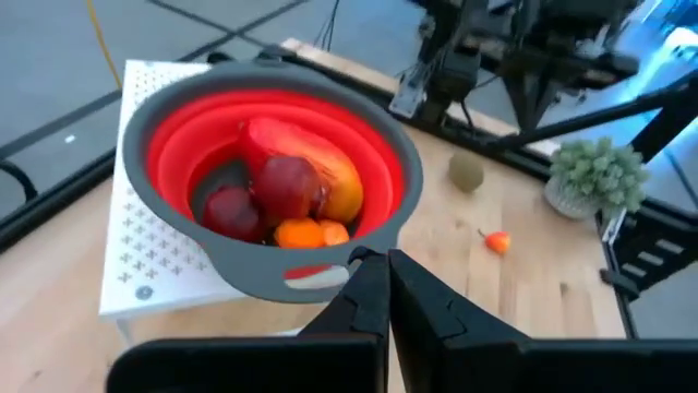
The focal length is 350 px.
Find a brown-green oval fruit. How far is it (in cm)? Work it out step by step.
Position in the image: (466, 174)
Endpoints: (466, 152), (466, 191)
Apparent size = 191 - 152 = 39 px
Real size ~ 7.0 cm
Distance = focal length * real size / apparent size = 350 * 7.0 / 39 = 62.8 cm
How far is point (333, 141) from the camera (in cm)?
31.7
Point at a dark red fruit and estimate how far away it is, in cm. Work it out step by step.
Position in the image: (233, 219)
Endpoints: (205, 205), (263, 219)
Apparent size = sqrt((263 - 205)**2 + (219 - 205)**2) = 60 px
Real size ~ 3.9 cm
Distance = focal length * real size / apparent size = 350 * 3.9 / 60 = 22.8 cm
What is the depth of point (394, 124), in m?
0.292
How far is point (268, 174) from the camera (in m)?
0.241
